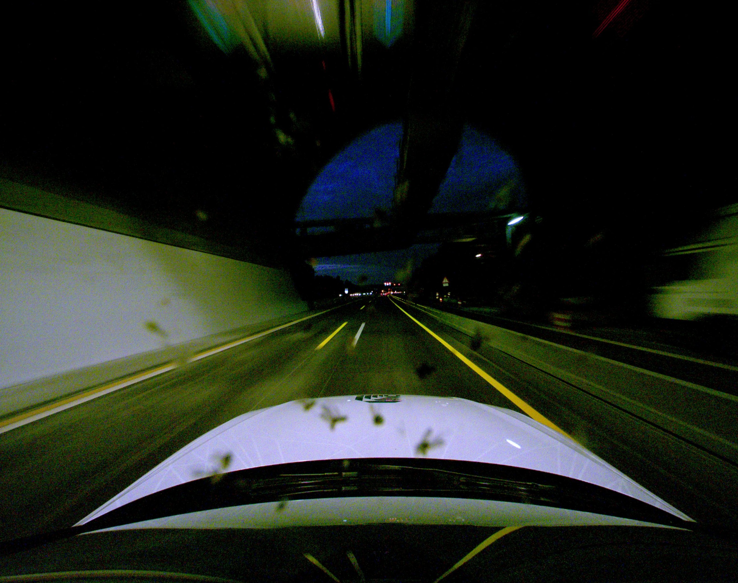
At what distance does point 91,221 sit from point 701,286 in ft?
43.6

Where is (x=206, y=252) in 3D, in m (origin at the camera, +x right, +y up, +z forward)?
(-6.06, 1.33, 9.97)

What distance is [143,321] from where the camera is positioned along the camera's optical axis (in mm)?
7498

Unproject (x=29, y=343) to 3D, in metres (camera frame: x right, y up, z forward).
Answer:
(-6.28, -0.96, 5.03)

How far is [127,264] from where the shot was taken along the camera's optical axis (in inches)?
276

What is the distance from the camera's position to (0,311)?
471cm

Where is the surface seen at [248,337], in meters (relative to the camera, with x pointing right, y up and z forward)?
(-4.39, -1.65, 9.65)

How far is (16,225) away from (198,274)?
16.6ft

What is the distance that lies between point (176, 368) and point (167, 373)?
37cm

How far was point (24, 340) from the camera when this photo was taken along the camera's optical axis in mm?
4949

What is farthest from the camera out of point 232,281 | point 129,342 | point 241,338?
point 232,281

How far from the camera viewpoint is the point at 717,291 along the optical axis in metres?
5.74

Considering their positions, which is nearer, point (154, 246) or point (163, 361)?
point (163, 361)

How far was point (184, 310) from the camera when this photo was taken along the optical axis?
913 centimetres

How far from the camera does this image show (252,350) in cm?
747

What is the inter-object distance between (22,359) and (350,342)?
21.6 feet

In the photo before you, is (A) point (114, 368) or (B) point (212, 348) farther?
(B) point (212, 348)

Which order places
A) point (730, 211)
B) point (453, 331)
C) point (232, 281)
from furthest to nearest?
point (232, 281), point (453, 331), point (730, 211)

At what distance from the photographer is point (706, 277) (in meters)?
5.92

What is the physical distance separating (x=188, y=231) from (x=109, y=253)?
2.48 metres

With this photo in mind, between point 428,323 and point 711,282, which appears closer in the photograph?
point 711,282

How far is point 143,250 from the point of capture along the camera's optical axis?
7397 millimetres

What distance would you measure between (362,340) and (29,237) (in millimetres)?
7390
